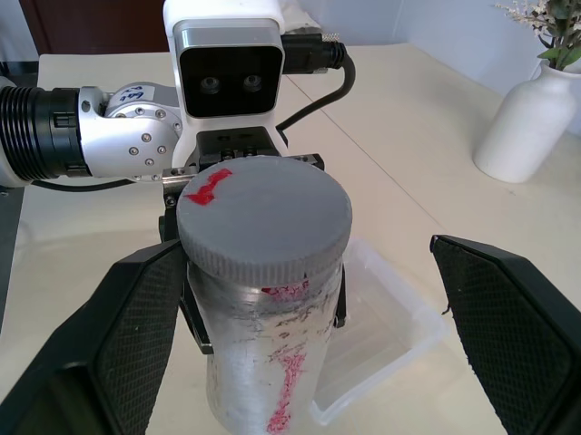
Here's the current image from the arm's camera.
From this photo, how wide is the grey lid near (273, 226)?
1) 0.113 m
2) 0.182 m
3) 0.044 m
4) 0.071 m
3
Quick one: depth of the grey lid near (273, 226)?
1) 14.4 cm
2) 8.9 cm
2
